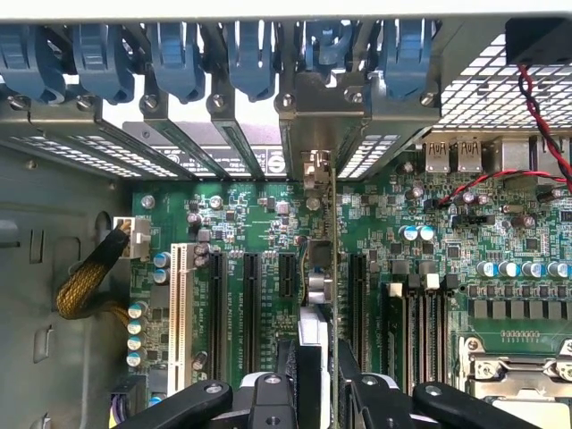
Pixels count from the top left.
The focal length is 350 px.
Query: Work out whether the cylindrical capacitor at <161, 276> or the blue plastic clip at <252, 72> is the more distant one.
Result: cylindrical capacitor
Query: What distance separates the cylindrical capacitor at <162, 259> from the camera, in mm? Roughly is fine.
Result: 206
